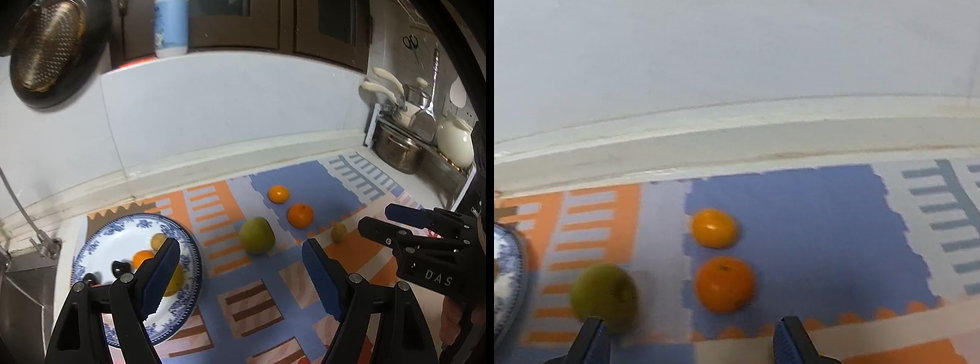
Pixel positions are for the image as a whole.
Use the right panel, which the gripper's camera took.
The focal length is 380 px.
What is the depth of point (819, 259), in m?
0.287
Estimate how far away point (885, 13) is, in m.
0.296
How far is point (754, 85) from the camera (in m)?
0.358
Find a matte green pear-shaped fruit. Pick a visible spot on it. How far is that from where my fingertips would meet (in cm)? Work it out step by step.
Where the fingertips would meet: at (695, 326), depth: about 12.9 cm
Matte green pear-shaped fruit: at (605, 296), depth: about 23.8 cm
Ahead = object depth - fingertip depth = 23.8 - 12.9 = 10.9 cm
Right of the fingertips: about -5.7 cm
Down from the fingertips: about 1.2 cm
Straight-line distance = sqrt(ahead^2 + right^2 + down^2) = sqrt(10.9^2 + (-5.7)^2 + 1.2^2) = 12.4 cm
